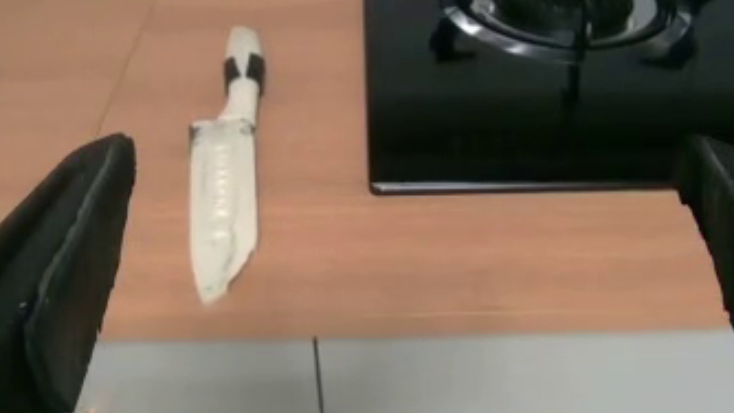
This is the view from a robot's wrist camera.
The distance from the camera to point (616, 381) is 49.6 cm.
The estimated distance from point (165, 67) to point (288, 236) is 21.7 cm.
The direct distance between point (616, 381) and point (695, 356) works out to 5.3 cm.
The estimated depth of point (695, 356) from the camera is 47.2 cm.
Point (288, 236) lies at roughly 44.0 cm from the camera.
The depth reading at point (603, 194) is 46.7 cm.
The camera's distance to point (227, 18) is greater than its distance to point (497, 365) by 15.1 cm.
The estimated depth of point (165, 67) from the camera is 57.3 cm.
